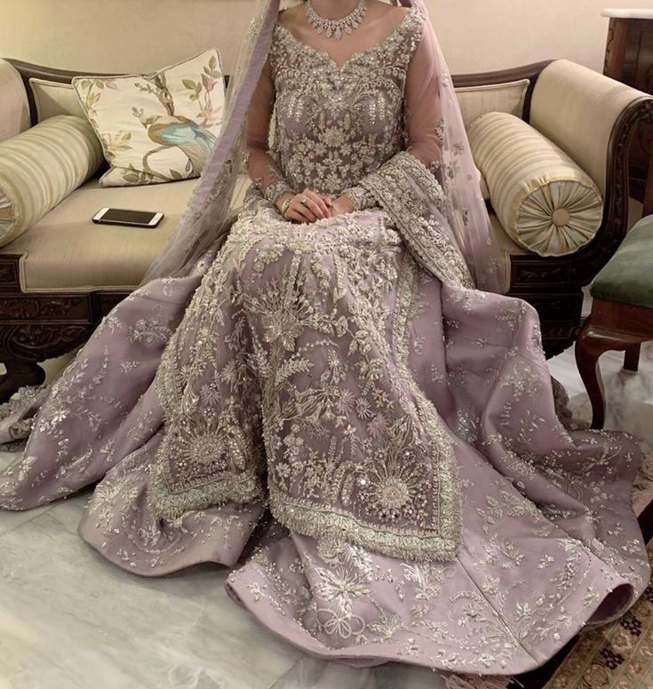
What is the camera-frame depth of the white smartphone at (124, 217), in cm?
234.4
